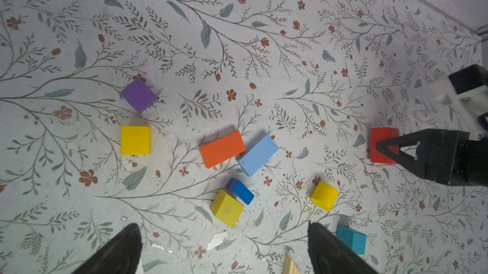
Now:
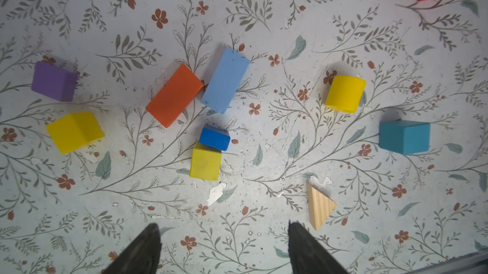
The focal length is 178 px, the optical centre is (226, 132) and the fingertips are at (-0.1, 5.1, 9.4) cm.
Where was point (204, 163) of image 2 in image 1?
[229, 209]
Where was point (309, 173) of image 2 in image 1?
[289, 247]
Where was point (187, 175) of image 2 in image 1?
[201, 214]
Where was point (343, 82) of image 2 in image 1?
[326, 187]
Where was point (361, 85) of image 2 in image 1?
[336, 194]
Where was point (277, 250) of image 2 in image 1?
out of view
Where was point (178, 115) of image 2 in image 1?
[220, 163]
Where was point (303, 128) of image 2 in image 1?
[293, 209]
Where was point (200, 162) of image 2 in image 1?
[227, 206]
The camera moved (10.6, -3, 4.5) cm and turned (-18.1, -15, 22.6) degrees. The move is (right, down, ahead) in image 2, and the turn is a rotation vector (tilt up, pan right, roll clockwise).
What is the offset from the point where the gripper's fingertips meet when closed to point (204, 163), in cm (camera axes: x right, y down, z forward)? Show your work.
In image 1: (229, 209)
Lens distortion: small
Corrected for the turn = (229, 209) rotated by (18.1, 15, -22.6) degrees = (292, 136)
Parallax in x = 292 - 204 = 88 px
Pixels from centre = 292 - 226 = 66 px
Depth = (focal length × move right - pixels from centre × move ahead) / parallax = (178 × 10.6 - 66 × 4.5) / 88 = (1886.8 - 297) / 88 = 1589.8 / 88 = 18.1 cm
Right of the camera ≈ -2.2 cm
Down from the camera ≈ 3.0 cm
Offset = (right, down, depth) - fingertips = (-2.2, 3.0, 18.1) - (-0.1, 5.1, 9.4) = (-2.1, -2.1, 8.7) cm
Is that point where the fingertips would close? no
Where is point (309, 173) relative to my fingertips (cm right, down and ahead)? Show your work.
In image 1: (289, 247)
Lens distortion: small
Corrected for the turn = (289, 247) rotated by (18.1, 15, -22.6) degrees = (367, 150)
Parallax in x = 367 - 309 = 58 px
Pixels from centre = 367 - 226 = 141 px
Depth = (focal length × move right - pixels from centre × move ahead) / parallax = (178 × 10.6 - 141 × 4.5) / 58 = (1886.8 - 634.5) / 58 = 1252.3 / 58 = 21.6 cm
Right of the camera ≈ 10.1 cm
Down from the camera ≈ 4.8 cm
Offset = (right, down, depth) - fingertips = (10.1, 4.8, 21.6) - (-0.1, 5.1, 9.4) = (10.2, -0.3, 12.2) cm
Is that point where the fingertips would close? no
